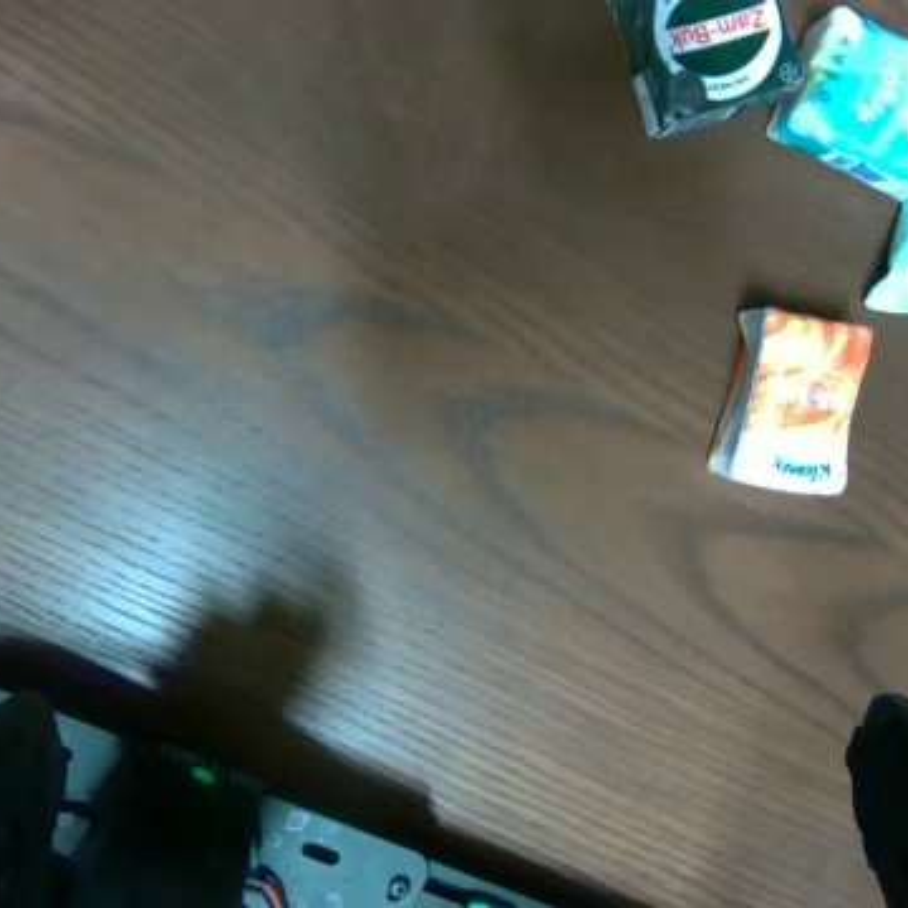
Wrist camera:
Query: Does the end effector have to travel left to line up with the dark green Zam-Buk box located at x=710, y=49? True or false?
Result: false
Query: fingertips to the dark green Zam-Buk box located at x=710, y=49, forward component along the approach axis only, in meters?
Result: approximately 0.296 m
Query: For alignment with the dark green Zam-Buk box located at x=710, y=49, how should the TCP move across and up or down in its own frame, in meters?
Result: 0.105 m right, 0.075 m up
